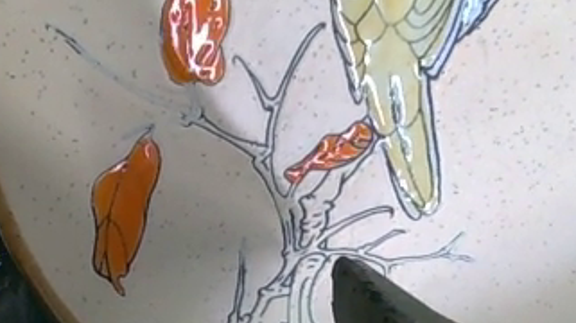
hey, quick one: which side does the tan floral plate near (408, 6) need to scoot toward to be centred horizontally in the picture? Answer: Left
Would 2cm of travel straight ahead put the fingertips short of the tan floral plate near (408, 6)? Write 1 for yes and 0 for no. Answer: 1
